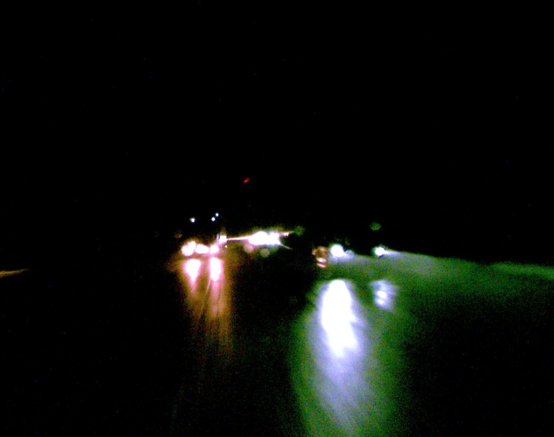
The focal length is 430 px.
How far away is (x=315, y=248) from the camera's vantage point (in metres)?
20.7

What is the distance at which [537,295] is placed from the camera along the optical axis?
11874 mm

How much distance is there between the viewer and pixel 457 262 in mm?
16108

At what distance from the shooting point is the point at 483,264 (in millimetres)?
14611

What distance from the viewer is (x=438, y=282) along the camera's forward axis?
15321mm

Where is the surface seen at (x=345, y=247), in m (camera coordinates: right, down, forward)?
(3.21, 1.38, 20.69)

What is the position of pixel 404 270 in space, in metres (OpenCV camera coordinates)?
(5.78, 2.41, 20.41)

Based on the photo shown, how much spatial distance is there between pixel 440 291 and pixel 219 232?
26.4 m

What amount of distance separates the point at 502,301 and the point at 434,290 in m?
2.24

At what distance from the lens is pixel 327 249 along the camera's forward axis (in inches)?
805

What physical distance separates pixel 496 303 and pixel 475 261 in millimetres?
4597

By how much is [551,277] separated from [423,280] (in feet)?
16.2

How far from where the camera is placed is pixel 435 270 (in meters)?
17.4

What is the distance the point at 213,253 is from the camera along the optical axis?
37.2 metres

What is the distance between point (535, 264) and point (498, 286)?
1510 millimetres

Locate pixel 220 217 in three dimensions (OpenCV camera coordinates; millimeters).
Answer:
(-5515, -132, 41168)

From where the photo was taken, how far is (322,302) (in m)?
11.0
